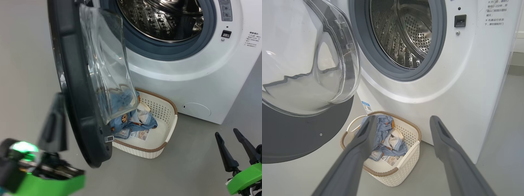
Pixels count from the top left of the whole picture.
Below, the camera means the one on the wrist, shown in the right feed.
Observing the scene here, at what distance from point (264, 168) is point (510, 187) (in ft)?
3.355

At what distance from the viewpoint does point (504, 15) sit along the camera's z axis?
0.632 ft

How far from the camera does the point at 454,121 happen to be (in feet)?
1.255

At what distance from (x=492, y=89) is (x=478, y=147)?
20.7cm

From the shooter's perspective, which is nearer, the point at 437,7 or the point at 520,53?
the point at 437,7

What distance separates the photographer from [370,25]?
473 mm

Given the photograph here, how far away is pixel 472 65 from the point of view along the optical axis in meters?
0.265

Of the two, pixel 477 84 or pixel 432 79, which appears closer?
pixel 477 84

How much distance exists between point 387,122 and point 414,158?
6.60 inches

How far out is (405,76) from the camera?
430 mm

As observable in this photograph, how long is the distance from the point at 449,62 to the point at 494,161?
398mm

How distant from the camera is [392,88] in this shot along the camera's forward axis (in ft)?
1.671

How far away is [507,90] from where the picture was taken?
2.283 ft

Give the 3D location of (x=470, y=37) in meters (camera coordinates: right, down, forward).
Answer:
(0.151, -0.119, 0.250)

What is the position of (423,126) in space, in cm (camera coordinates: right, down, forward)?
(11.5, 10.5, 49.1)

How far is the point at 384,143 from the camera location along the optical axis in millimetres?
552
